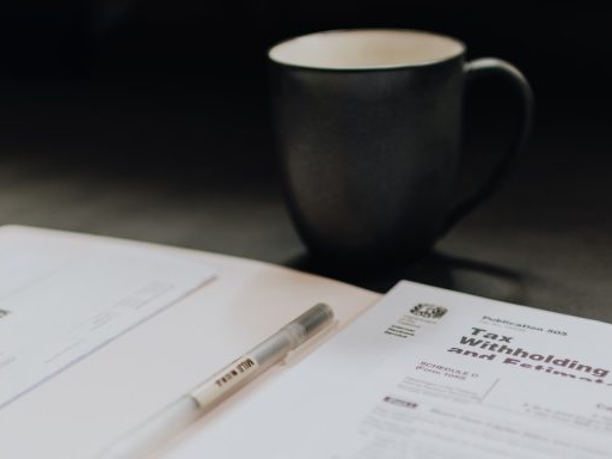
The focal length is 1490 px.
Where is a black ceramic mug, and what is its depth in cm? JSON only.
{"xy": [378, 140], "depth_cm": 65.4}
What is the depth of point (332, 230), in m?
0.677
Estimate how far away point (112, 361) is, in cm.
60.2
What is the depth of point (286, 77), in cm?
65.9
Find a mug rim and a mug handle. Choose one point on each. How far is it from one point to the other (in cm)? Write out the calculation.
Mug rim: at (377, 66), depth ≈ 66.8 cm
Mug handle: at (518, 139), depth ≈ 69.9 cm
Offset in the image plane ≈ 7.4 cm
Depth offset = 69.9 - 66.8 = 3.1 cm
Total distance = √(offset in the image plane² + depth offset²) = √(7.4² + 3.1²) = 8.0 cm
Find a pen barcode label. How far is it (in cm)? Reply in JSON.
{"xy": [224, 381], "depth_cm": 57.2}
